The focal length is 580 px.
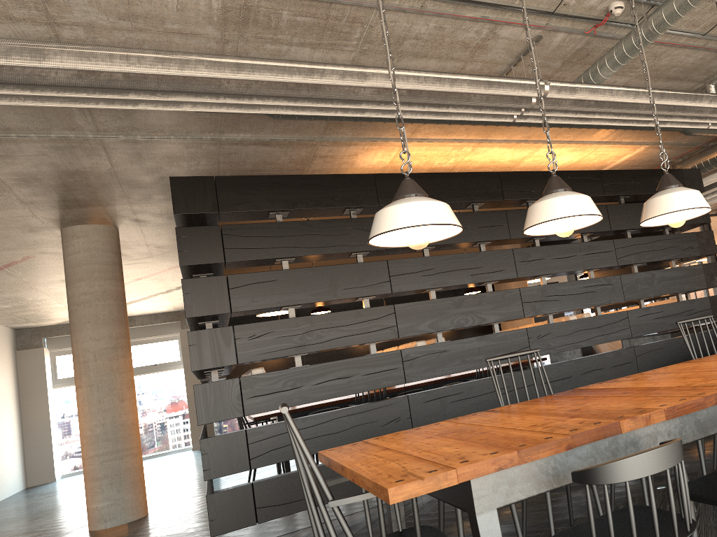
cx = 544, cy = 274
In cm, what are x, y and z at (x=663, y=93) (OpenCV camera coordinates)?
(92, -139, 447)

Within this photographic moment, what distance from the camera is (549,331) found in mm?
5636

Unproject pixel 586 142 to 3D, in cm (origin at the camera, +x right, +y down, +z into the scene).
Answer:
(47, -144, 639)

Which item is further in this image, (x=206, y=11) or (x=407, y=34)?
(x=407, y=34)

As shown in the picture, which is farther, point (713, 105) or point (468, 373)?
point (468, 373)

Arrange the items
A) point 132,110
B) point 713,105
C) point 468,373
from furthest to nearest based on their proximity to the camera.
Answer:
point 468,373 > point 713,105 > point 132,110

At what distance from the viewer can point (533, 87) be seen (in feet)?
12.8

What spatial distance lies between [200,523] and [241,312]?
224 cm

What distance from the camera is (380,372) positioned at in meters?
4.79

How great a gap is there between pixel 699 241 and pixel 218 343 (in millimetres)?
5009

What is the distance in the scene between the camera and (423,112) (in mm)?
3995

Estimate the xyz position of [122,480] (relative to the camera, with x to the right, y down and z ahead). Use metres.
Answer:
(-4.25, 2.09, 5.90)

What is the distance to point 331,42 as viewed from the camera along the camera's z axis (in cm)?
358

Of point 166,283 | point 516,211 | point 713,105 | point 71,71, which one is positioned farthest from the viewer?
point 166,283

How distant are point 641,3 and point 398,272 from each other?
284cm

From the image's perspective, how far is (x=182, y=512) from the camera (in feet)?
19.2

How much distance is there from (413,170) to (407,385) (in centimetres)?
249

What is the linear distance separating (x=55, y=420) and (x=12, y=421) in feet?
3.98

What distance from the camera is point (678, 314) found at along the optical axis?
648cm

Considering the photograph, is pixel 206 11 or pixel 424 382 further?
pixel 424 382

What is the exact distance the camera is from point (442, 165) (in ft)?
20.7

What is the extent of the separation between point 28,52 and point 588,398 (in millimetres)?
2919

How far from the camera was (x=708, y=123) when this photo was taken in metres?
5.39
